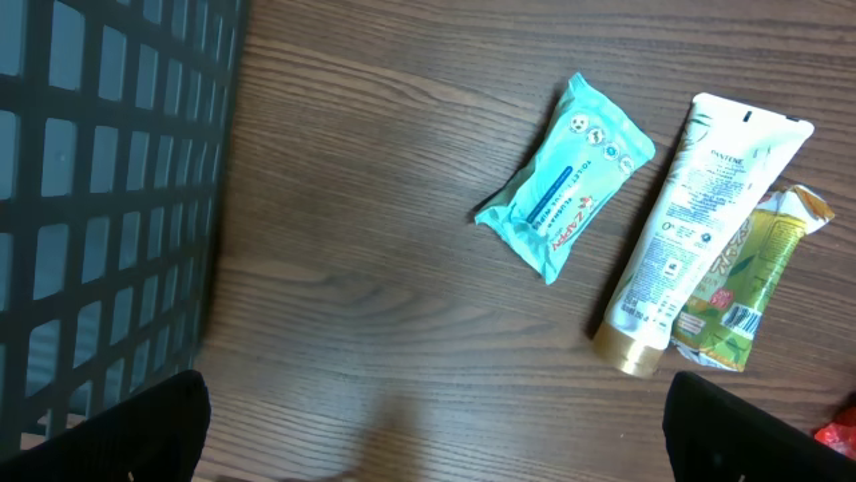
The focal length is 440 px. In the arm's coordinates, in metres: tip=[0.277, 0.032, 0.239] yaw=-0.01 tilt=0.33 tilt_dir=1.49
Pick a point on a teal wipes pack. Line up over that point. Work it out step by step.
Teal wipes pack: pixel (595, 149)
Where the gripper would land: (421, 244)
Error right in the picture ≈ 0.122 m
Error up in the picture ≈ 0.073 m
Picture right, in the arm's axes = (cos(yaw), sin(yaw)) = (cos(-0.01), sin(-0.01)) = (1.000, -0.010)
Picture up, in the arm's axes = (-sin(yaw), cos(yaw)) = (0.010, 1.000)
Move = error right * picture right + error up * picture up = 0.122 * (1.000, -0.010) + 0.073 * (0.010, 1.000) = (0.123, 0.072) m
Target = tip + move = (0.277, 0.032) + (0.123, 0.072) = (0.400, 0.104) m
Length of the move = sqrt(0.123^2 + 0.072^2) = 0.143 m
Lined up before moving (within 0.02 m)? 0.143 >= 0.02, so no
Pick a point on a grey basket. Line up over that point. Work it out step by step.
Grey basket: pixel (121, 66)
Where the gripper would land: (421, 244)
Error right in the picture ≈ -0.123 m
Error up in the picture ≈ 0.093 m
Picture right, in the arm's axes = (cos(yaw), sin(yaw)) = (cos(-0.01), sin(-0.01)) = (1.000, -0.010)
Picture up, in the arm's axes = (-sin(yaw), cos(yaw)) = (0.010, 1.000)
Move = error right * picture right + error up * picture up = -0.123 * (1.000, -0.010) + 0.093 * (0.010, 1.000) = (-0.122, 0.094) m
Target = tip + move = (0.277, 0.032) + (-0.122, 0.094) = (0.155, 0.126) m
Length of the move = sqrt((-0.122)^2 + 0.094^2) = 0.154 m
Lined up before moving (within 0.02 m)? 0.154 >= 0.02, so no
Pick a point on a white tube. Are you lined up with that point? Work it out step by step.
White tube: pixel (741, 141)
Where the gripper would land: (421, 244)
Error right in the picture ≈ 0.228 m
Error up in the picture ≈ 0.081 m
Picture right, in the arm's axes = (cos(yaw), sin(yaw)) = (cos(-0.01), sin(-0.01)) = (1.000, -0.010)
Picture up, in the arm's axes = (-sin(yaw), cos(yaw)) = (0.010, 1.000)
Move = error right * picture right + error up * picture up = 0.228 * (1.000, -0.010) + 0.081 * (0.010, 1.000) = (0.229, 0.079) m
Target = tip + move = (0.277, 0.032) + (0.229, 0.079) = (0.506, 0.111) m
Length of the move = sqrt(0.229^2 + 0.079^2) = 0.242 m
Lined up (within 0.02 m)? 0.242 >= 0.02, so no
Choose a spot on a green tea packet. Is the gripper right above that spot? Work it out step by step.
Green tea packet: pixel (717, 322)
Where the gripper would land: (421, 244)
Error right in the picture ≈ 0.208 m
Error up in the picture ≈ -0.046 m
Picture right, in the arm's axes = (cos(yaw), sin(yaw)) = (cos(-0.01), sin(-0.01)) = (1.000, -0.010)
Picture up, in the arm's axes = (-sin(yaw), cos(yaw)) = (0.010, 1.000)
Move = error right * picture right + error up * picture up = 0.208 * (1.000, -0.010) + (-0.046) * (0.010, 1.000) = (0.208, -0.048) m
Target = tip + move = (0.277, 0.032) + (0.208, -0.048) = (0.485, -0.016) m
Length of the move = sqrt(0.208^2 + (-0.048)^2) = 0.213 m
Lined up (within 0.02 m)? 0.213 >= 0.02, so no
